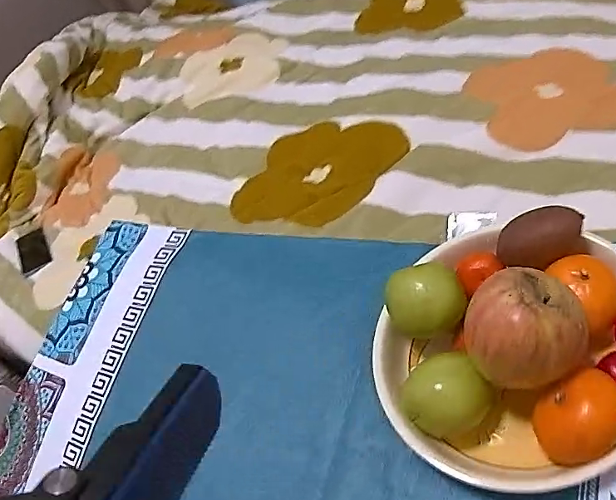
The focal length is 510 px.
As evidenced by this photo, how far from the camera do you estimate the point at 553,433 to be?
0.813 ft

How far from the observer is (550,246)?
306 millimetres

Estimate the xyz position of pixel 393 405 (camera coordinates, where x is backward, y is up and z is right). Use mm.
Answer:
(-303, -97, 50)

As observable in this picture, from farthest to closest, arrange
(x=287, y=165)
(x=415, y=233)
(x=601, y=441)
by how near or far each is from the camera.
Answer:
(x=287, y=165)
(x=415, y=233)
(x=601, y=441)

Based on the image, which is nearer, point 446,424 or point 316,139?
point 446,424

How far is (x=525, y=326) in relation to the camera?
0.238 metres

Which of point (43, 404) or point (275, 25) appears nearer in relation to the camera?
point (43, 404)

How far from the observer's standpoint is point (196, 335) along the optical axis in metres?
0.442

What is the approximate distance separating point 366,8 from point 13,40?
1089mm

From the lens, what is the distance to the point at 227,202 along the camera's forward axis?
858mm

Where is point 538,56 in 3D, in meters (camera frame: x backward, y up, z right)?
(-0.813, 0.359, 0.408)

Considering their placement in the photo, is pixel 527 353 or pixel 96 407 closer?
pixel 527 353

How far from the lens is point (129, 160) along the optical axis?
3.479 feet

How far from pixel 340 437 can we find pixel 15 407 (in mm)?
354

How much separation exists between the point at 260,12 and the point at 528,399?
4.076 ft

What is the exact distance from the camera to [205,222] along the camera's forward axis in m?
0.841

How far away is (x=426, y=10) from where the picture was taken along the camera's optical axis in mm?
1024

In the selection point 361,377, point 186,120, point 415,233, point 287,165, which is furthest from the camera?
point 186,120

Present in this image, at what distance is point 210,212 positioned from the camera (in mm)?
854

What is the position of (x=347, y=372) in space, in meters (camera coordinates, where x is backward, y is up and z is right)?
(-0.369, -0.090, 0.027)

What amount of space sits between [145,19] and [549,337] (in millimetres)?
1680

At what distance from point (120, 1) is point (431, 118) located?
1.459m

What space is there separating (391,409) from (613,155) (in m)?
0.560
